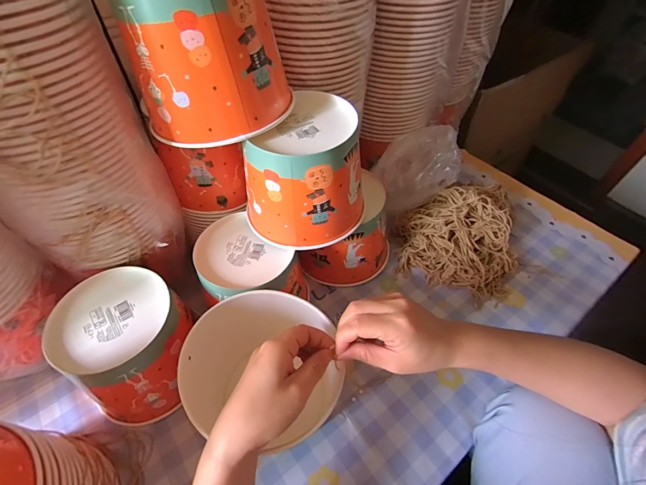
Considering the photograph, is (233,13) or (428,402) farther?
(428,402)

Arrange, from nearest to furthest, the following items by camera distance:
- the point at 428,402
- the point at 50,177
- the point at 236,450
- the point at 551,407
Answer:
the point at 236,450 → the point at 50,177 → the point at 551,407 → the point at 428,402

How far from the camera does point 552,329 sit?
0.513m

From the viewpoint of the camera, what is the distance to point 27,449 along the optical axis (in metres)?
0.270

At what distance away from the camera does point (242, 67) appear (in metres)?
0.300

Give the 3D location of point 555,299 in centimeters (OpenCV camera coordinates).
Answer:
(38.6, 9.5, 54.7)

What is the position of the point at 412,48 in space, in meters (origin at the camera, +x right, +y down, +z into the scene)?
(0.131, -0.285, 0.478)

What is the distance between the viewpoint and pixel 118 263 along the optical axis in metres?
0.401

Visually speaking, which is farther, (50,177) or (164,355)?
(164,355)

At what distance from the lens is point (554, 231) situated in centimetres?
65.4

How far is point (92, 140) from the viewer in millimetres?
303

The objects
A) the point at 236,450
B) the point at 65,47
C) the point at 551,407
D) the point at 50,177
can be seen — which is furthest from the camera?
the point at 551,407

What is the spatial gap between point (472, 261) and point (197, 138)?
448mm

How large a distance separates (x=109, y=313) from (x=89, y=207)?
124 mm

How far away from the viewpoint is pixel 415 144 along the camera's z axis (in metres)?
0.515

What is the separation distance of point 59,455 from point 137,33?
38.9 cm

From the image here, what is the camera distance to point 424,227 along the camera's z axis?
56.7 cm

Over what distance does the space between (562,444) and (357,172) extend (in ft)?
1.147

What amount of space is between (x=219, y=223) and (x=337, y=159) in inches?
8.08

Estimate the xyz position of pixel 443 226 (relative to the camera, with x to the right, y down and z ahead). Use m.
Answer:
(0.199, -0.027, 0.540)

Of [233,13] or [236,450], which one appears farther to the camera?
[233,13]

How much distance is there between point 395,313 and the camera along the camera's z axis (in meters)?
0.274

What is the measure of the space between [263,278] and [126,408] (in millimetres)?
220
